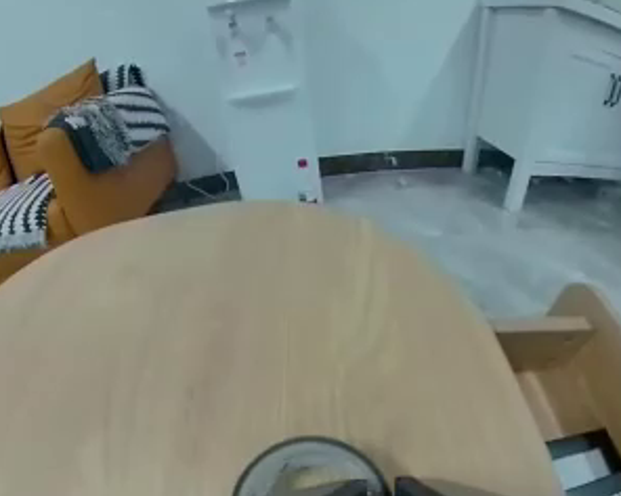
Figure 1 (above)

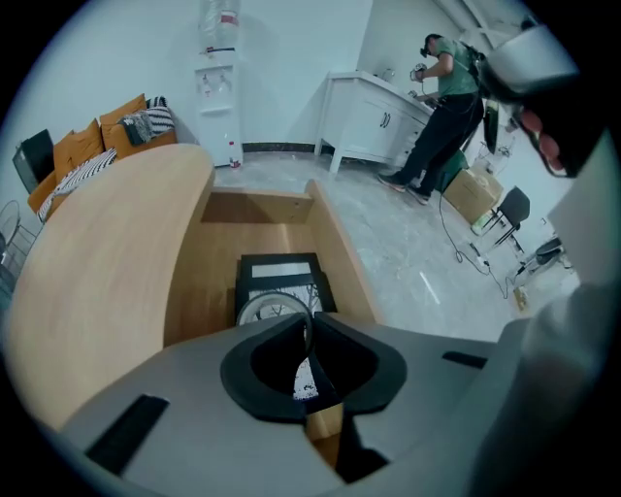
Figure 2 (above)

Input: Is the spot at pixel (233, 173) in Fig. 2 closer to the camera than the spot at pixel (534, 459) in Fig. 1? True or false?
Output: false
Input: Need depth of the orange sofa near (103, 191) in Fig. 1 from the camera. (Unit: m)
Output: 0.876 m
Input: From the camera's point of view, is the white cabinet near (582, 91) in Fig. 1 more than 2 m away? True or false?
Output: false
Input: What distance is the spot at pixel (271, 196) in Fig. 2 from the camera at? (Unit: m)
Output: 0.220 m
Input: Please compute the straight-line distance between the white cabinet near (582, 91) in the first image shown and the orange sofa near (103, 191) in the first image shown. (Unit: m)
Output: 1.501 m
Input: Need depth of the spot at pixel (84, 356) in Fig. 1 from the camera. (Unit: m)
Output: 0.178 m
